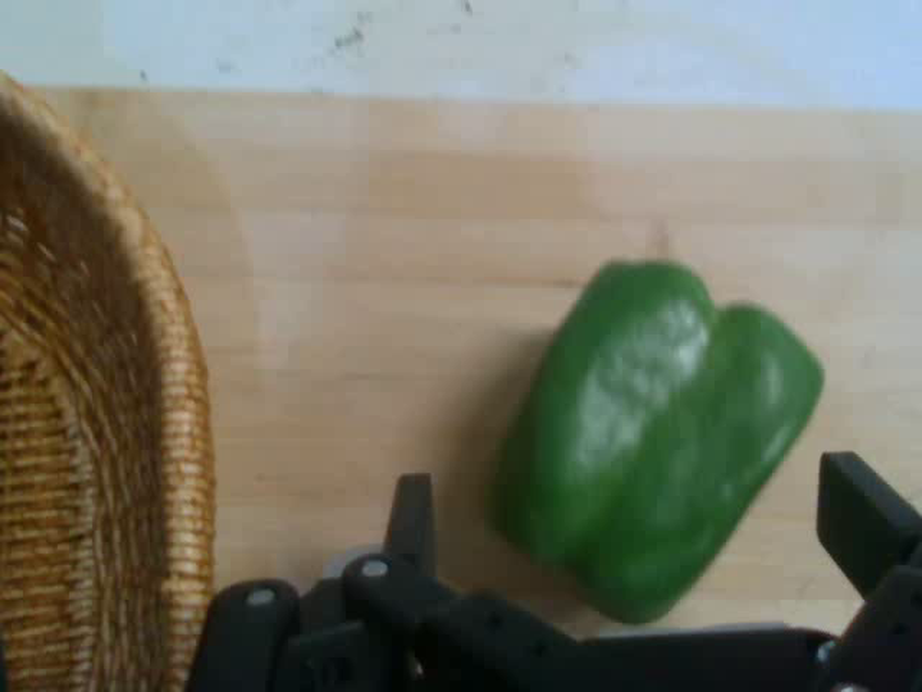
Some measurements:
1. Could a parallel gripper set to 30 mm close around the pepper? (Y/N)
N
2. How far off is the pepper from whoever took this picture?
210 mm
